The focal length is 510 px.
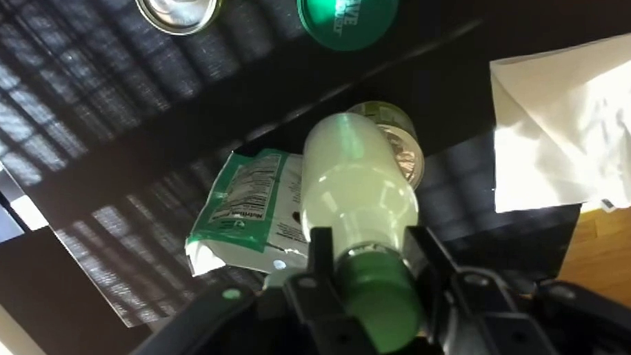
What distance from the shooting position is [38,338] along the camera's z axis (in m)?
1.142

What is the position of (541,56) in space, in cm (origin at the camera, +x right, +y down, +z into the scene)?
(20.0, -10.7, 47.5)

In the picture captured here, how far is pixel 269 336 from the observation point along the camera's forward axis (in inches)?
4.59

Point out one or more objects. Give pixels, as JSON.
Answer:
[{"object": "pale yellow-green glass bottle", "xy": [358, 184]}]

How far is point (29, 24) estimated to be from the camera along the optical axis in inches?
18.86

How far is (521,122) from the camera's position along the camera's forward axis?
1.644ft

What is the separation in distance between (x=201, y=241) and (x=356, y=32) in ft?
0.778

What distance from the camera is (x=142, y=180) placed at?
1.822ft

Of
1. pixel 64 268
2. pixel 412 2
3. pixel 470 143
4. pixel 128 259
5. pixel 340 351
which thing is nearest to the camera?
pixel 340 351

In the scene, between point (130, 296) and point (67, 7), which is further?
point (130, 296)

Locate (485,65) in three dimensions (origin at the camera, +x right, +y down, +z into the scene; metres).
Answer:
(0.154, -0.102, 0.481)

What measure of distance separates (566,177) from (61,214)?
0.557 m

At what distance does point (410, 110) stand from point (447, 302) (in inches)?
15.23

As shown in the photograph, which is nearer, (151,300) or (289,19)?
(289,19)

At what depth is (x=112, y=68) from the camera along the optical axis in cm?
49.6

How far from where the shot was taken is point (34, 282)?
1065 millimetres

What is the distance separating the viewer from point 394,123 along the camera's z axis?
0.456 meters

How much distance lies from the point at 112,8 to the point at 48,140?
0.557 feet
